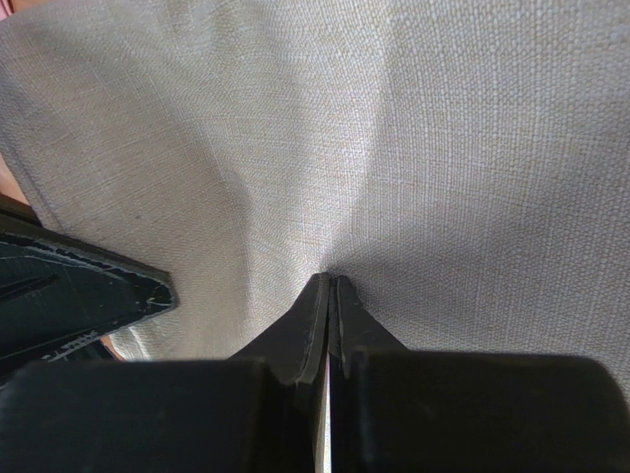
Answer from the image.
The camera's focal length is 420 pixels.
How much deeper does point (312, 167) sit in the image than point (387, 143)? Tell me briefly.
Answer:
Subtracting the depth of point (387, 143) from that of point (312, 167) gives 22 millimeters.
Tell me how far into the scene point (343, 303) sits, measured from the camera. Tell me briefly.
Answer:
Point (343, 303) sits 112 millimeters from the camera.
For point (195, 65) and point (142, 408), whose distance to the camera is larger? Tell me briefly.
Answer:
Between point (142, 408) and point (195, 65), the one that lies farther from the camera is point (195, 65).
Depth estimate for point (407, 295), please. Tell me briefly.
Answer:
From the lens, point (407, 295) is about 126 millimeters away.
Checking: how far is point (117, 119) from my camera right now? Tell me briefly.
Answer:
The z-distance from the camera to point (117, 119) is 142 millimeters.
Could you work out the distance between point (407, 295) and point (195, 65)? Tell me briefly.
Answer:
Taking depth into account, point (407, 295) and point (195, 65) are 100 millimeters apart.
